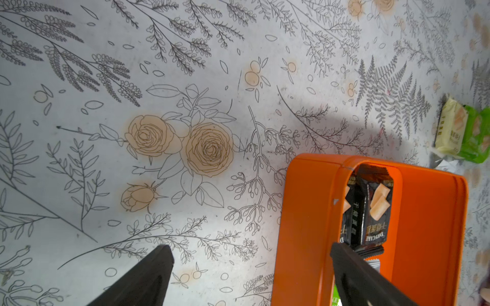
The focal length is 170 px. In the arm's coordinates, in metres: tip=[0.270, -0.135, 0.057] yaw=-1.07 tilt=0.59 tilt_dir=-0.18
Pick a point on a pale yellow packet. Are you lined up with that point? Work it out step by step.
Pale yellow packet: at (450, 118)
Spot straight below the gripper: (223, 218)
Error right in the image ≈ 0.331 m
Error up in the image ≈ 0.094 m
Image right, in the arm's axes = (cos(yaw), sin(yaw)) = (cos(-1.07), sin(-1.07)) = (0.480, -0.877)
Image up, in the arm's axes = (-sin(yaw), cos(yaw)) = (0.877, 0.480)
Move = error right × image right + error up × image up = 0.331 × (0.480, -0.877) + 0.094 × (0.877, 0.480) = (0.241, -0.245) m
Target = tip + move = (0.270, -0.135) + (0.241, -0.245) = (0.511, -0.380) m
Length of the move = √(0.241² + (-0.245)²) = 0.344 m
Lined up (within 0.02 m)? 0.344 ≥ 0.02, so no
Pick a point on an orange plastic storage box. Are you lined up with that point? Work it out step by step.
Orange plastic storage box: at (421, 257)
Spot straight below the gripper: (223, 218)
Error right in the image ≈ 0.234 m
Error up in the image ≈ -0.070 m
Image right, in the arm's axes = (cos(yaw), sin(yaw)) = (cos(-1.07), sin(-1.07)) = (0.480, -0.877)
Image up, in the arm's axes = (-sin(yaw), cos(yaw)) = (0.877, 0.480)
Move = error right × image right + error up × image up = 0.234 × (0.480, -0.877) + (-0.070) × (0.877, 0.480) = (0.051, -0.239) m
Target = tip + move = (0.270, -0.135) + (0.051, -0.239) = (0.321, -0.374) m
Length of the move = √(0.051² + (-0.239)²) = 0.244 m
Lined up (within 0.02 m)? 0.244 ≥ 0.02, so no
